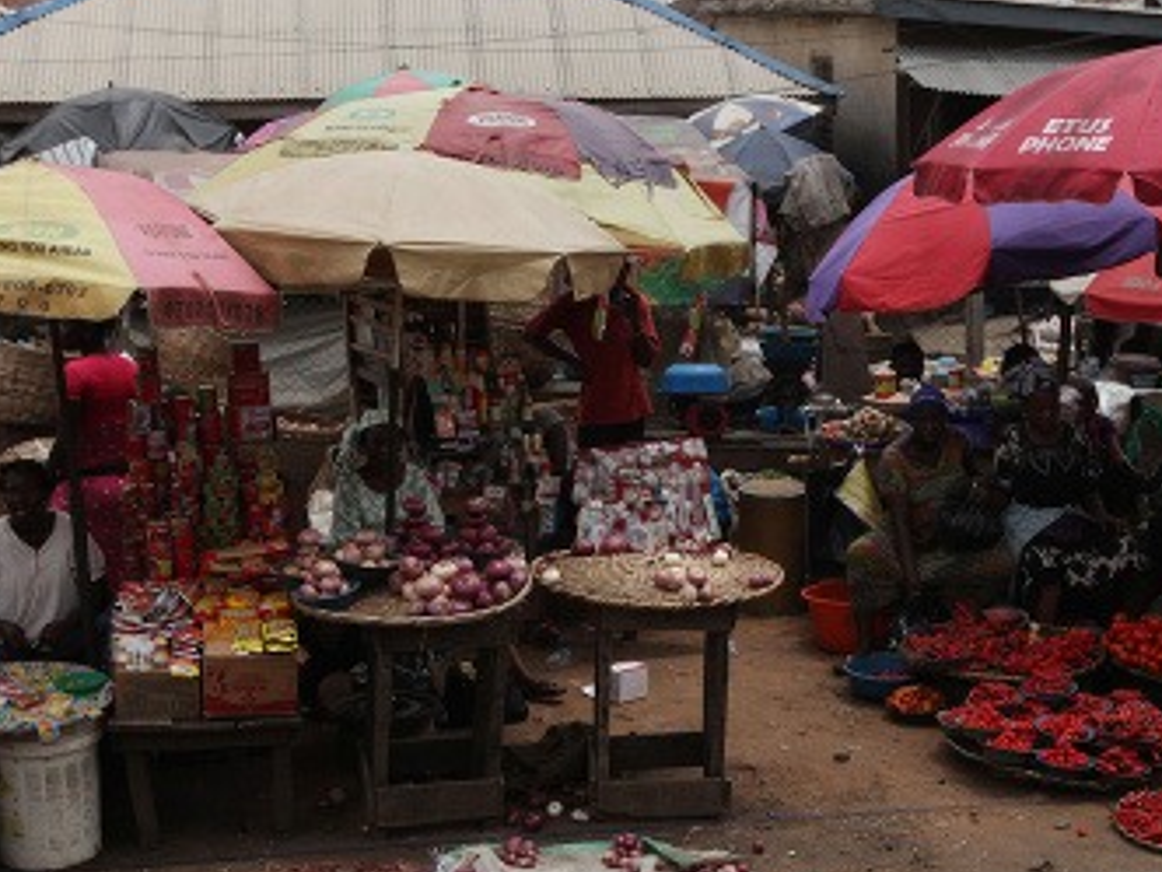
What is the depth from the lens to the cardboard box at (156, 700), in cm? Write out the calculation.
Edges: (113, 695), (200, 698)
True size across the view ≈ 33.2 cm
Size in the image = √((200 − 113)² + (698 − 695)²) = 87 px
Focal length ≈ 1710 px
Distance = focal length × true size ÷ size in the image = 1710 × 33.2 ÷ 87 = 652.6 cm
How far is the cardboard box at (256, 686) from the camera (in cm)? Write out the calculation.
Edges: (199, 688), (299, 685)
True size across the view ≈ 38.0 cm
Size in the image = √((299 − 199)² + (688 − 685)²) = 100 px
Distance = focal length × true size ÷ size in the image = 1710 × 38.0 ÷ 100 = 649.8 cm
